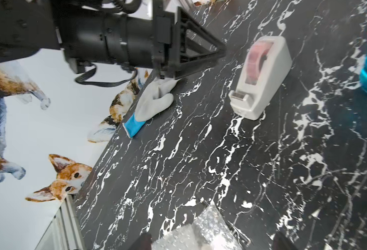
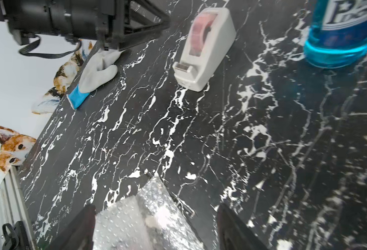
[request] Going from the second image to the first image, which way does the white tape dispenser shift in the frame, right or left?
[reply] Right.
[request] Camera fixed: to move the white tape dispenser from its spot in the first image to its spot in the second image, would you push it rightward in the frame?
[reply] No.
